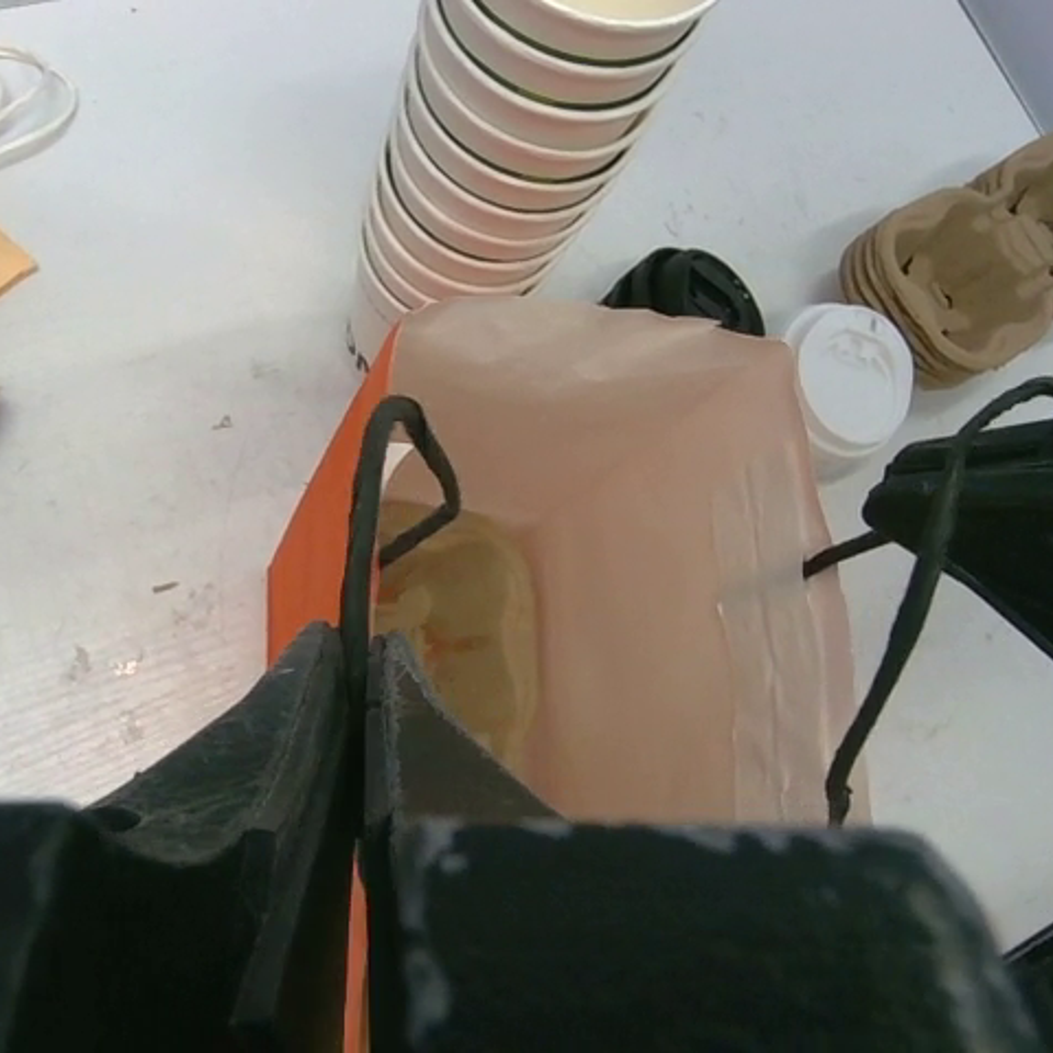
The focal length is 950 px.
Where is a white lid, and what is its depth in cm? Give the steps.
Position in the image: (852, 349)
Edges: (839, 307), (873, 450)
Span in the image = √((873 - 839)² + (450 - 307)²) = 147 px
True span ≈ 8.1 cm
Depth = focal length · true span / span in the image = 950 · 8.1 / 147 = 52.3 cm
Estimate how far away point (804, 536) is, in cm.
25.2
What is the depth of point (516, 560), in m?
0.38
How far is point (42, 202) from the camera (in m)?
0.51
